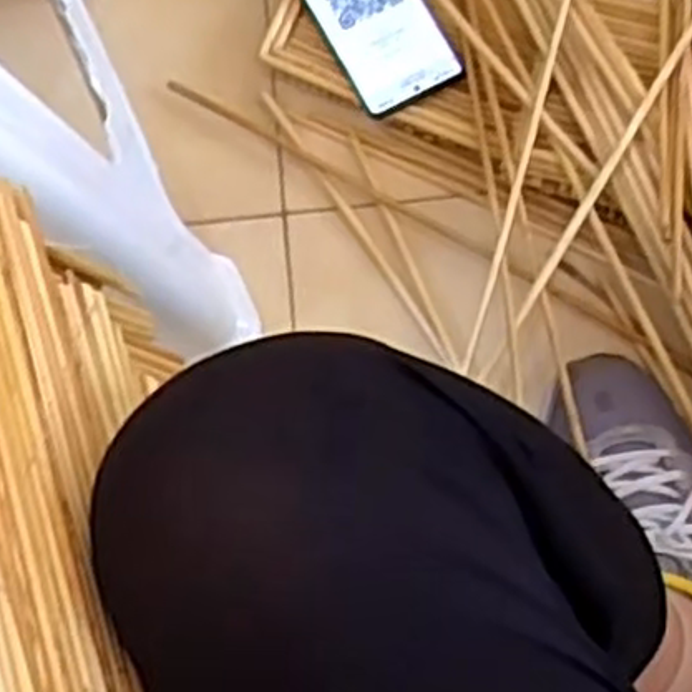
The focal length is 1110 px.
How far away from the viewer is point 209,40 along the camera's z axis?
77.7 centimetres

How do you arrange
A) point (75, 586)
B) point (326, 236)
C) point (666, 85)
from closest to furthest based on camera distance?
point (75, 586) → point (666, 85) → point (326, 236)

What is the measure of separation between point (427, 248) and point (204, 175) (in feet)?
0.535

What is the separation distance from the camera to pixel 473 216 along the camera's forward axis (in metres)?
0.730

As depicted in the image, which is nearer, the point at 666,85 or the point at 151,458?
the point at 151,458

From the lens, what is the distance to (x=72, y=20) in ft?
2.160

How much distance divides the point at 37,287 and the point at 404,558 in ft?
0.490

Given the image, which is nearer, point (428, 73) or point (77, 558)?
point (77, 558)

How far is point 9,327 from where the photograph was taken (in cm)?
34.0

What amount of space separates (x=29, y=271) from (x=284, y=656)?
148 millimetres

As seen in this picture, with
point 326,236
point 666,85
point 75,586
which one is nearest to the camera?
point 75,586

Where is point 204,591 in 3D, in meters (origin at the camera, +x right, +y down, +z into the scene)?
(-0.042, 0.074, 0.337)

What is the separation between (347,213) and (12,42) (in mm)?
289

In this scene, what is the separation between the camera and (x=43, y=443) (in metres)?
0.332

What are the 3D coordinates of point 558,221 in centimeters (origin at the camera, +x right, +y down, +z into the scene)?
(13.5, -7.9, 70.3)

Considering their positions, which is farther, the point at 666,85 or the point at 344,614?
the point at 666,85

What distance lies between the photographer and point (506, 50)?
710 millimetres

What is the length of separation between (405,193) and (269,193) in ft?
0.306

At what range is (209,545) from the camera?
337 millimetres

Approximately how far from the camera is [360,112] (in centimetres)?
75.3

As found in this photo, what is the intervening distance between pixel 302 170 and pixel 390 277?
0.317 feet

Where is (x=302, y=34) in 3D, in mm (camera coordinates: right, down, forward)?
(-29, -210, 752)

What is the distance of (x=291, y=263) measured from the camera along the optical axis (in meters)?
0.754
